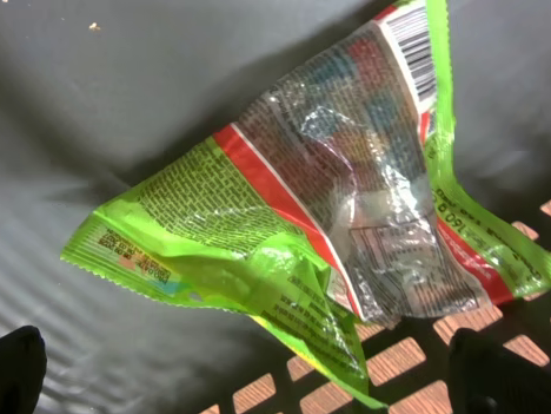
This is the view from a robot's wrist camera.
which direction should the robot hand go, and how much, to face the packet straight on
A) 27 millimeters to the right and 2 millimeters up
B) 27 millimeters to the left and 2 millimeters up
A
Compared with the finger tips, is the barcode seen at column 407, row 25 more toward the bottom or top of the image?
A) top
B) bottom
A
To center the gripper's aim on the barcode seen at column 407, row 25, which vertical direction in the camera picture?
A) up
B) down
A
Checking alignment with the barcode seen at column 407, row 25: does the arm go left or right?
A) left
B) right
B
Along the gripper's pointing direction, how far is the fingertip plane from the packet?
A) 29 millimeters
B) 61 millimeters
B
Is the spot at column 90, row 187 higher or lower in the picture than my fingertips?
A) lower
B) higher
B
